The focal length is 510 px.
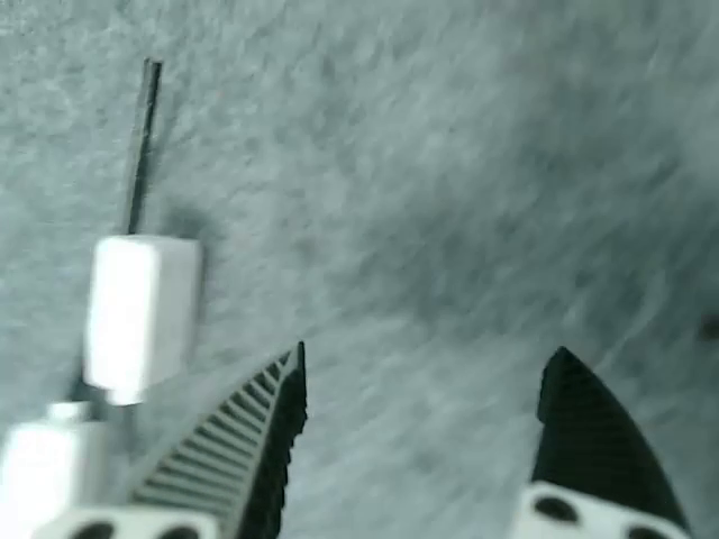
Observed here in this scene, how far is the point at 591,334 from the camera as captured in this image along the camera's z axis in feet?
0.507

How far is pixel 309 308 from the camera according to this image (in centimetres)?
17.6

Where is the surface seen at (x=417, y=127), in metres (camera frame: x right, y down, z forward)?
(0.020, -0.047, 0.167)

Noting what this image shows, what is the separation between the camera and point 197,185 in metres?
0.186

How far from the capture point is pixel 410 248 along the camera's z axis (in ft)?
0.550

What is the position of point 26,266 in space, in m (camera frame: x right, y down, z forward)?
(-0.133, -0.002, 0.204)

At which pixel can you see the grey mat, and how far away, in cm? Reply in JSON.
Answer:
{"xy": [472, 168], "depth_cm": 16.3}

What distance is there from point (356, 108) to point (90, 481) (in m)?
0.163

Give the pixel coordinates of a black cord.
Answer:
[139, 146]

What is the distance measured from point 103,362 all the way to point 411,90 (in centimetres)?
13.4

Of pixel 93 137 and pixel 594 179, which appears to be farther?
pixel 93 137

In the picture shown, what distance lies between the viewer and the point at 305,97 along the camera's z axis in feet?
0.577

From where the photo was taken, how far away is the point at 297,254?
0.177 metres

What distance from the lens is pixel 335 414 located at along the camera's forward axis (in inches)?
6.82

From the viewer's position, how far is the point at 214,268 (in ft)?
0.606

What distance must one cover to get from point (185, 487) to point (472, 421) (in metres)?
0.104

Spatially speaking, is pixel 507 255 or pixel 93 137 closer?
pixel 507 255

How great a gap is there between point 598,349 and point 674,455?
37mm

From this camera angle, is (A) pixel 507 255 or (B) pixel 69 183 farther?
(B) pixel 69 183
